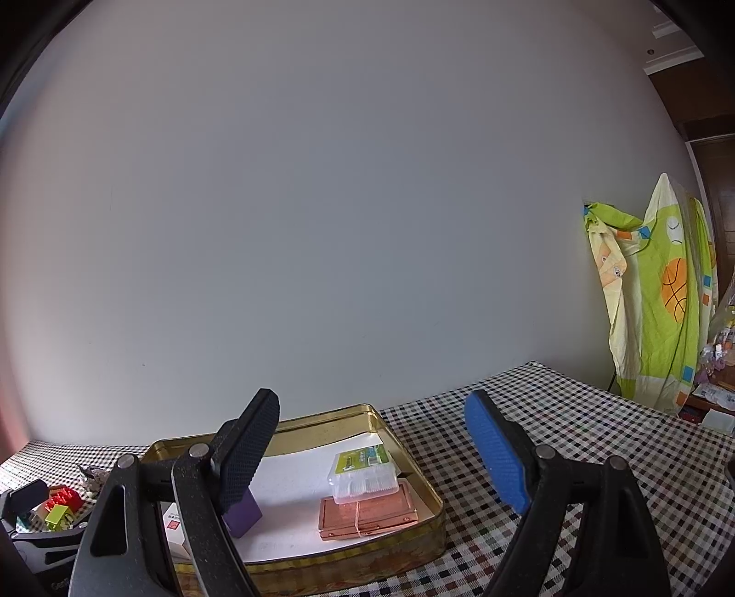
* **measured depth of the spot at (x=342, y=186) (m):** 0.35
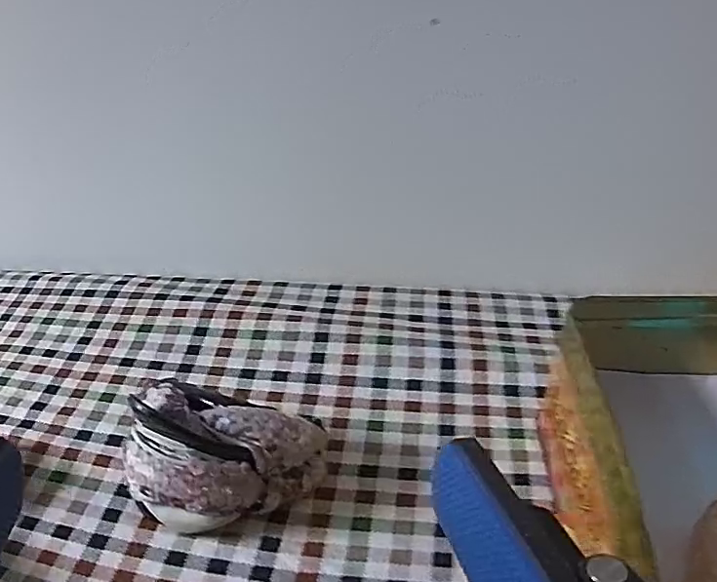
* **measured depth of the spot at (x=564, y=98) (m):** 0.25
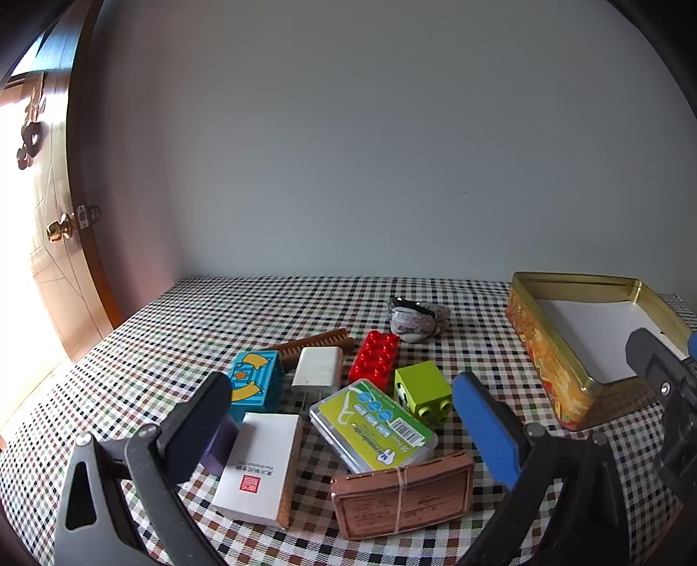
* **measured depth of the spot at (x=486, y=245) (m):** 0.34
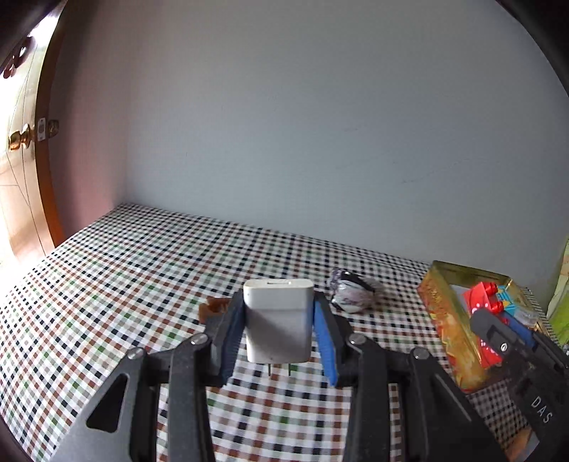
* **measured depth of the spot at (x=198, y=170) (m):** 0.33
